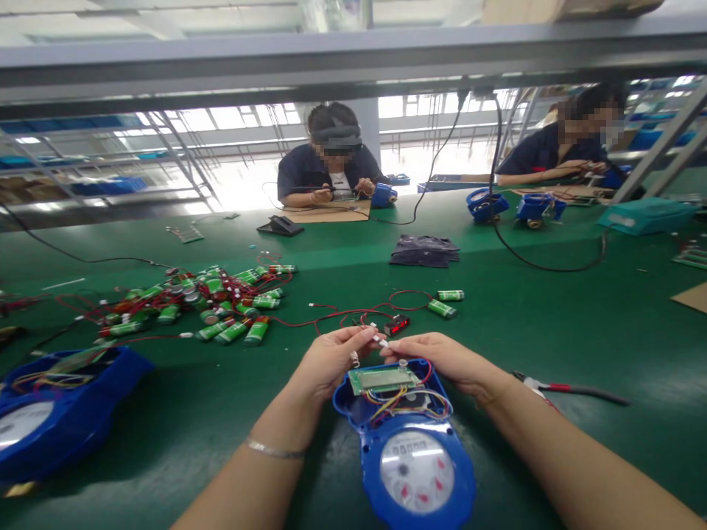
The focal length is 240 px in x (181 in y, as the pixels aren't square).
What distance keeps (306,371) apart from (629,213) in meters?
0.95

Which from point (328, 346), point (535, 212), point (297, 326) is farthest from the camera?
point (535, 212)

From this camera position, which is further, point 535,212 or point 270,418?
point 535,212

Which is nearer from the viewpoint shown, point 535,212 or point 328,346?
point 328,346

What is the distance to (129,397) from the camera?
1.172ft

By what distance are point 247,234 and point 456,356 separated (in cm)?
84.9

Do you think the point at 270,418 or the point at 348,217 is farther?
the point at 348,217

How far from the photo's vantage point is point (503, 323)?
383 mm

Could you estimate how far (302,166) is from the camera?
1047 millimetres

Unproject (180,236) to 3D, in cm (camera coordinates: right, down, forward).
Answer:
(-60.1, -13.2, 87.4)

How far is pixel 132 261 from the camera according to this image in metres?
0.75

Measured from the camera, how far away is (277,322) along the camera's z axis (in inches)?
17.38

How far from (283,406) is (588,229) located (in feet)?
3.21

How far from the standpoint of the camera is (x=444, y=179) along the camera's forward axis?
193.6cm

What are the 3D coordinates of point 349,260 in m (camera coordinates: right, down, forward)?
(-0.008, -0.016, 0.642)

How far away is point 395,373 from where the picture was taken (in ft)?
0.79

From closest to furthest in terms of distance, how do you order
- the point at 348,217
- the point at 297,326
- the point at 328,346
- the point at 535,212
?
the point at 328,346
the point at 297,326
the point at 535,212
the point at 348,217

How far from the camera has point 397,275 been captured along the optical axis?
0.55 m

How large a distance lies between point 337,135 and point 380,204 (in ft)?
1.11

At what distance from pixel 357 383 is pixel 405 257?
1.378 feet

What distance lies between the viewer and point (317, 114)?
0.81 m

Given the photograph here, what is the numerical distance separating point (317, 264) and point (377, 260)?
0.16 m

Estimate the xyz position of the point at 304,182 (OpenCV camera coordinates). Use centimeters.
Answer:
(-21.3, -48.7, 106.8)
